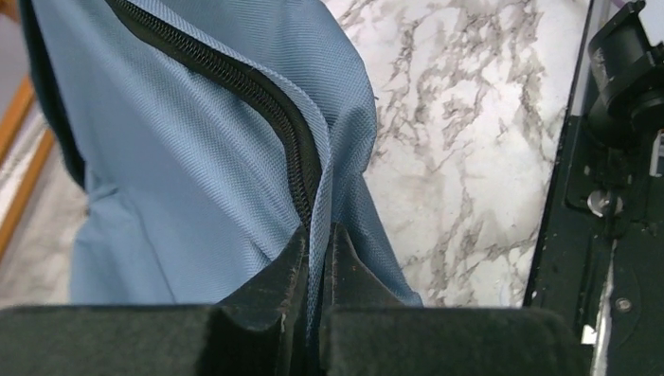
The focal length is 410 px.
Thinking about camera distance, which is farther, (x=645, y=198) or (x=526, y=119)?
(x=526, y=119)

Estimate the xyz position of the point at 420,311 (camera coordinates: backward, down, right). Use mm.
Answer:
(-34, 10, 7)

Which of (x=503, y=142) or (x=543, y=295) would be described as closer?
(x=543, y=295)

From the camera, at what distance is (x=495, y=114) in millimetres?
470

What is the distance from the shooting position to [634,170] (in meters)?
0.400

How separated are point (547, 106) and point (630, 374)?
0.279 meters

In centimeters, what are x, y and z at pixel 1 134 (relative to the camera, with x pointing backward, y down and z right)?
(-41.1, -5.4, -32.9)

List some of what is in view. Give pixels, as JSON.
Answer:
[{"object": "black zipper", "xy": [223, 67]}]

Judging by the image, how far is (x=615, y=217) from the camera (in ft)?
1.273

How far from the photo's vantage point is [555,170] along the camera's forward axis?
0.433m

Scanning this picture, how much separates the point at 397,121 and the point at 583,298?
0.270m

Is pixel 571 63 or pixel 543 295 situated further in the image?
pixel 571 63

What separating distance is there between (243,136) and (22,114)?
0.392 meters

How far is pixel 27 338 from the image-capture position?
0.033 metres

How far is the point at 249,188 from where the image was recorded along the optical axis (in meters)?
0.153

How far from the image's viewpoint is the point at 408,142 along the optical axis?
1.582ft

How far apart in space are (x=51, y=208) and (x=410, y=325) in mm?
660

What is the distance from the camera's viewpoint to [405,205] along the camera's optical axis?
1.486ft
